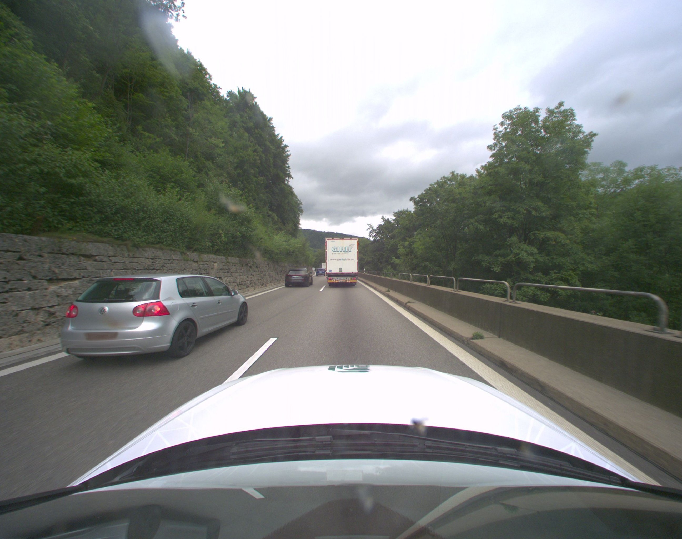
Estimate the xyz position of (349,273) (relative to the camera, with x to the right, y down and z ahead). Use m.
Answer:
(0.27, 0.41, 19.56)

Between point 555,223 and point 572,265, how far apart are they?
3.90 m

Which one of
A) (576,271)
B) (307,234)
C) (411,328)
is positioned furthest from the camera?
(307,234)

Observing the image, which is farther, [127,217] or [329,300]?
[329,300]

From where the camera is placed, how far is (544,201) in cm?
1281

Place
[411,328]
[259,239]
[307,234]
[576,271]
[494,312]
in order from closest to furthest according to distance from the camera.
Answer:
[494,312]
[411,328]
[576,271]
[259,239]
[307,234]

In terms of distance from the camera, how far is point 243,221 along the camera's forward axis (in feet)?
56.2

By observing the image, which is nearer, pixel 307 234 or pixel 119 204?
pixel 119 204

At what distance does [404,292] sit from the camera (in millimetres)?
13144

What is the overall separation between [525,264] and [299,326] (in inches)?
491

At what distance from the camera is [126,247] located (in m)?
7.90

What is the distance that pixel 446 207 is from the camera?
18018 millimetres

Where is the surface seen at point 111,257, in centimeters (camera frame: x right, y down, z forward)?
(-673, -30, 734)

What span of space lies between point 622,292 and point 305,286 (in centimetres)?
1814

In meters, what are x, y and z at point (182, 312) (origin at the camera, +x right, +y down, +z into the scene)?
(-2.90, 0.77, 4.53)

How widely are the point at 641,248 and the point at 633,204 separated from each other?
2.74 metres

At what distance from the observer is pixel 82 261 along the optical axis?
644 centimetres

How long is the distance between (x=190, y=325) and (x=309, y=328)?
2840 mm

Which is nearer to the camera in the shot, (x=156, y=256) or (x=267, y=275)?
(x=156, y=256)

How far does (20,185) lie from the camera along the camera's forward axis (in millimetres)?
5490

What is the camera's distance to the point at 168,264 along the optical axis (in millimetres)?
9573

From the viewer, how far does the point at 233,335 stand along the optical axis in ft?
19.8

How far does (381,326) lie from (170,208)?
9666mm
